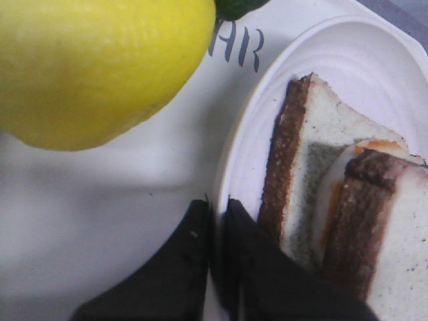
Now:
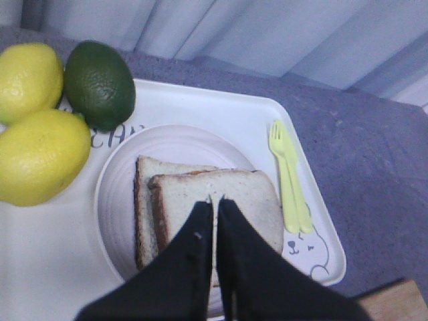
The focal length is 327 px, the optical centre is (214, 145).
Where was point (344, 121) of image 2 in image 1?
out of view
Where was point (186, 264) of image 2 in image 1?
on the gripper
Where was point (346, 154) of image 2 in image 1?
out of view
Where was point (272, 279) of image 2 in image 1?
on the gripper
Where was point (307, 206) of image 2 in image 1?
out of view
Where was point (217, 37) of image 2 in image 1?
out of view
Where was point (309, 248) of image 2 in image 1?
out of view
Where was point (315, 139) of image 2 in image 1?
out of view
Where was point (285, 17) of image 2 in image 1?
out of view
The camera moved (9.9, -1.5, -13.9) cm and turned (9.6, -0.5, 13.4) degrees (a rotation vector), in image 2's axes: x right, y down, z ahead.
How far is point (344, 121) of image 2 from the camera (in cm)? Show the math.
Same point in image 1: out of view, so can't triangulate
Depth by eye ≈ 59.6 cm
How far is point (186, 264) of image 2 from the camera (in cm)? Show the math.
Same point in image 1: it moves with the camera, so can't triangulate
Depth by eye ≈ 7.7 cm
